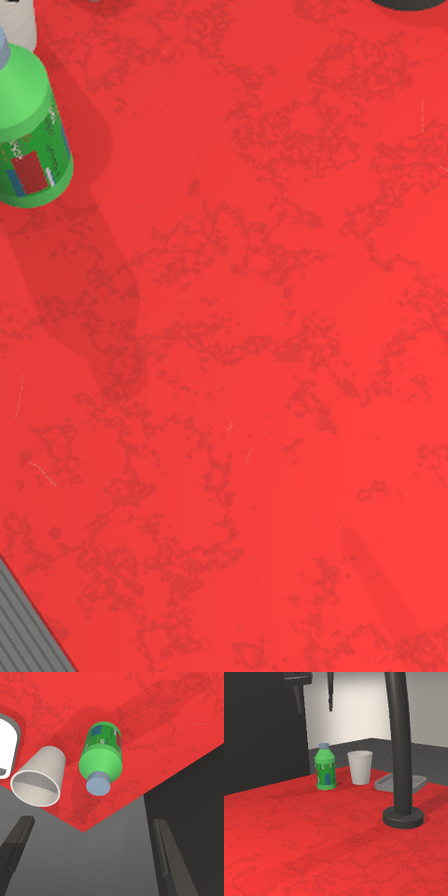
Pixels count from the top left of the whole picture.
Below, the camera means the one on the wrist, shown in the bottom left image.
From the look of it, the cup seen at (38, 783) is 13.3 inches from the camera.
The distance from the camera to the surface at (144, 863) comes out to 91.5 inches.
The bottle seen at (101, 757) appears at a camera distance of 9.3 inches.
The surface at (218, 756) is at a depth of 31.1 inches.
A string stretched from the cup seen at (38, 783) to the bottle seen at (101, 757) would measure 6.4 inches.
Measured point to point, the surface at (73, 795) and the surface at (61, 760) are 4.6 inches apart.
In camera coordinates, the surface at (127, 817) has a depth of 69.8 inches.
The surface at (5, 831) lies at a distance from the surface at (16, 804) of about 19.2 inches.
